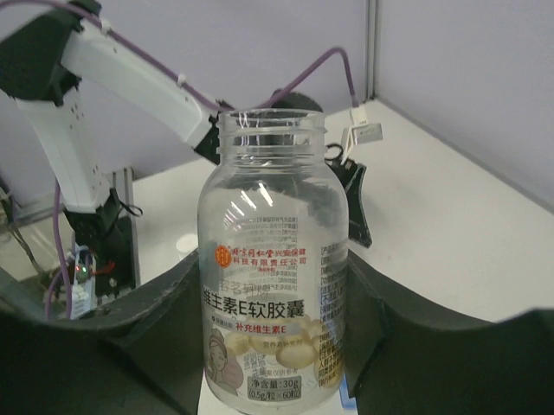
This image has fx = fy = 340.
Question: What distance separates the point at (525, 171) from the camera?
Answer: Estimated at 627 millimetres.

Question: What distance separates the point at (127, 230) from the camera?
Answer: Estimated at 695 millimetres.

Question: What distance separates the point at (86, 302) from the camera?
Answer: Estimated at 594 millimetres.

Question: What distance separates the point at (115, 391) from the camera?
Answer: Estimated at 61 millimetres.

Question: What distance separates the point at (211, 133) from the camera?
Answer: Estimated at 437 millimetres.

Question: What distance separates the point at (403, 100) from the camera?
Answer: Estimated at 895 millimetres.

